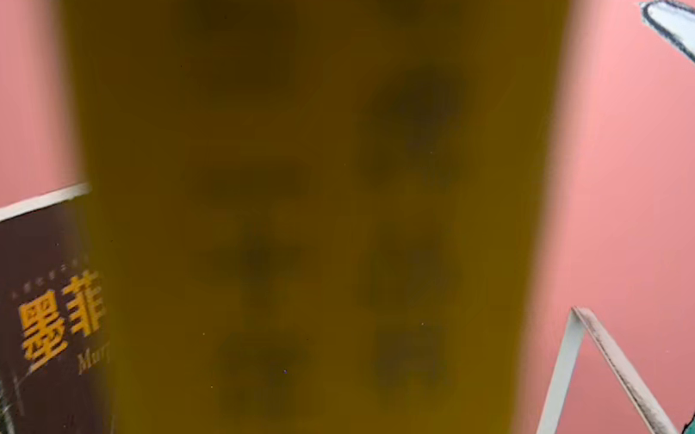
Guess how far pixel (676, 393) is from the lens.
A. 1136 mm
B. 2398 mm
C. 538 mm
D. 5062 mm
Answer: C. 538 mm
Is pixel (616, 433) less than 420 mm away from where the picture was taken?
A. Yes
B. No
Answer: B. No
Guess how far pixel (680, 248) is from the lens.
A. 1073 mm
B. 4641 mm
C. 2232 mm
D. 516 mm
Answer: D. 516 mm
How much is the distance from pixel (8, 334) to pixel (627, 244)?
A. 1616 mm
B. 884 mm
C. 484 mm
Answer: C. 484 mm
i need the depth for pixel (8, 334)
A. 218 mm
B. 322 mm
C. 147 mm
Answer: A. 218 mm
